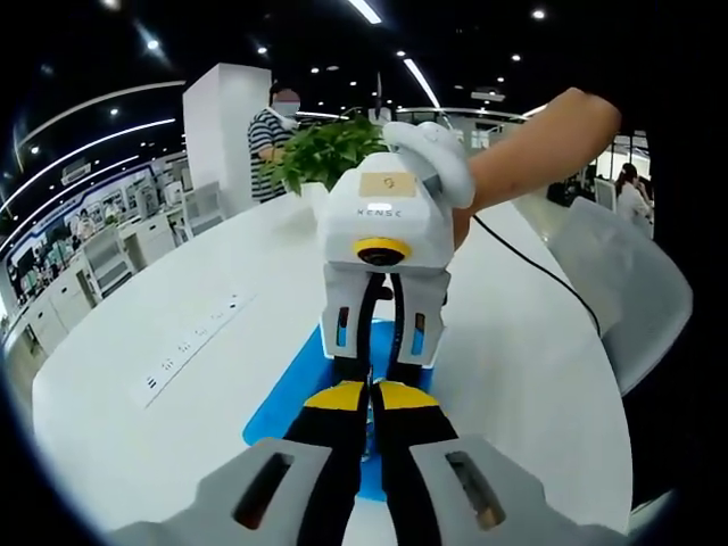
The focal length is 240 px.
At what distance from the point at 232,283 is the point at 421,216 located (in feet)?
1.492

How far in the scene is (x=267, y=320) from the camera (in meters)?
0.334

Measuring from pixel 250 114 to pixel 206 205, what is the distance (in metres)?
1.538

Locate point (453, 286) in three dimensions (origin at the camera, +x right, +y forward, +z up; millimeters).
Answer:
(140, 380, -21)

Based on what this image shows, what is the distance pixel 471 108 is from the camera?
4.415 meters

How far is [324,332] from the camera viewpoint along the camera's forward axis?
0.157 metres

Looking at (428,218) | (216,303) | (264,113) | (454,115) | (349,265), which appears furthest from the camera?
(454,115)

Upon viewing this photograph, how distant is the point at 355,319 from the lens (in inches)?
6.19

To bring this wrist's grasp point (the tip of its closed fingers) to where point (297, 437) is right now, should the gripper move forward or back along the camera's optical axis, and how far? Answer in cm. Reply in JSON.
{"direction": "back", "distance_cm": 5.6}

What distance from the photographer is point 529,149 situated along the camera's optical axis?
6.17 inches

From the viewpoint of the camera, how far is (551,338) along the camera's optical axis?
24.8cm

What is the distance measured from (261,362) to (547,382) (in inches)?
13.48

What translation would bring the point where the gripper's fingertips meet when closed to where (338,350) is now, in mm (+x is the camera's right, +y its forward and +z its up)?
(-24, 38, 7)

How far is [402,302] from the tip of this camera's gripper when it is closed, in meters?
0.059

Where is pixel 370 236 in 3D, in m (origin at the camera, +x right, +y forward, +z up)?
(0.001, 0.103, 0.016)

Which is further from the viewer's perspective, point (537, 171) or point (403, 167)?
point (537, 171)

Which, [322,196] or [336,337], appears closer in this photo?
[336,337]

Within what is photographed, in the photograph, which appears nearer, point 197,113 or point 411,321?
point 411,321

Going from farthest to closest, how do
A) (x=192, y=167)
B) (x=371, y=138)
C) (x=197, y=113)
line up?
(x=192, y=167)
(x=197, y=113)
(x=371, y=138)

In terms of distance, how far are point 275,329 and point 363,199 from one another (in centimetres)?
27.6

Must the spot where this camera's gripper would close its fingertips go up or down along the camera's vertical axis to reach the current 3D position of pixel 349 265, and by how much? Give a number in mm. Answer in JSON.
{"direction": "up", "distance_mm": 63}

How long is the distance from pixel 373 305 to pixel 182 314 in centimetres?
40.2

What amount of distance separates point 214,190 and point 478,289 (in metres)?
2.595

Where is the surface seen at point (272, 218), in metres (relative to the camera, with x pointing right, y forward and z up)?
(-0.363, 0.841, 0.206)

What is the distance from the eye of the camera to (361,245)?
0.107 metres

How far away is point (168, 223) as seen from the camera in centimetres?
175.6

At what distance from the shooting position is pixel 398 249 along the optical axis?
10.5 centimetres
